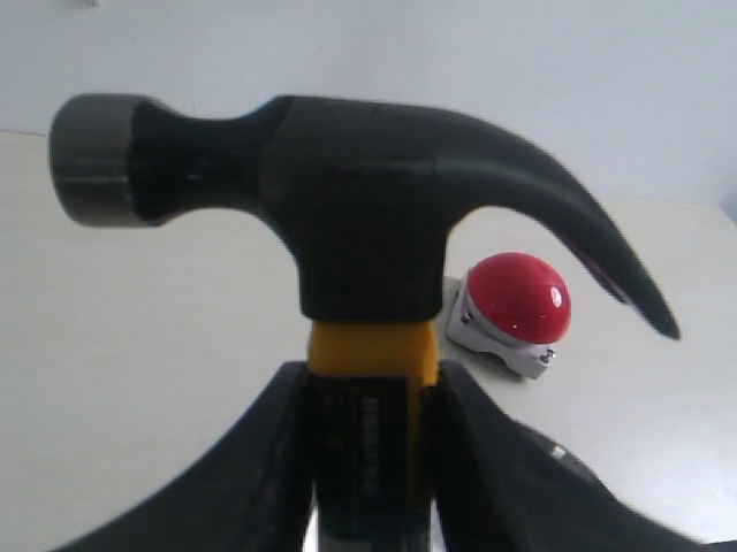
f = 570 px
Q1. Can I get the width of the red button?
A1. 89 mm.

